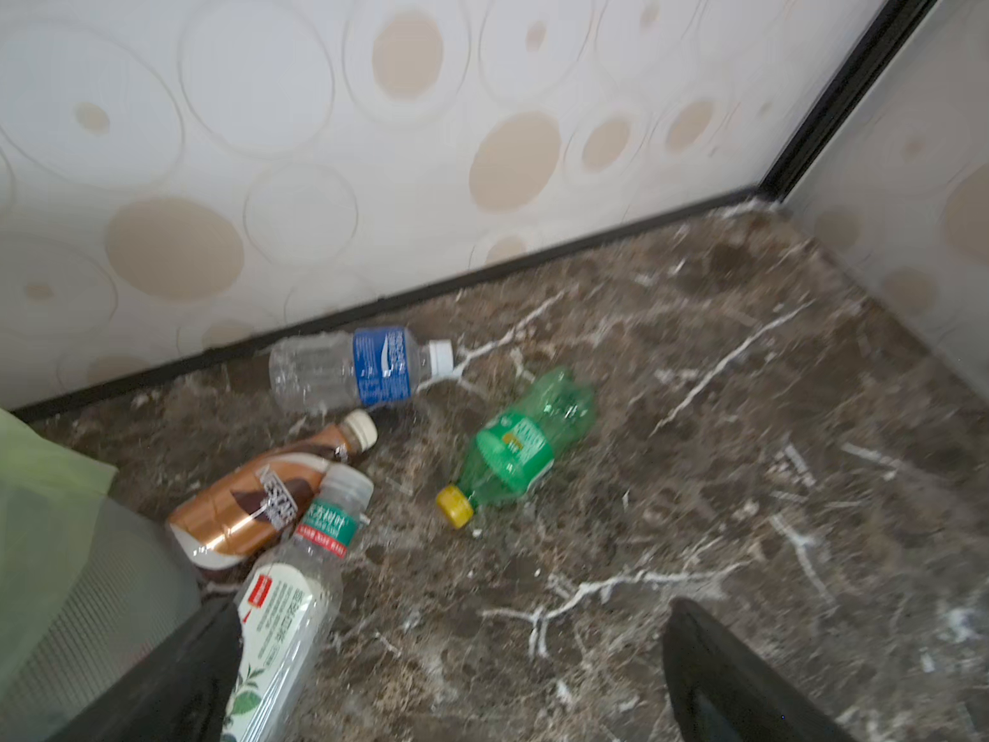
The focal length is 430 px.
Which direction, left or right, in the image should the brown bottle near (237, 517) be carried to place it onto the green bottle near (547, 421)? Right.
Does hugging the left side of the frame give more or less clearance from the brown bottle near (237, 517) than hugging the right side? Less.
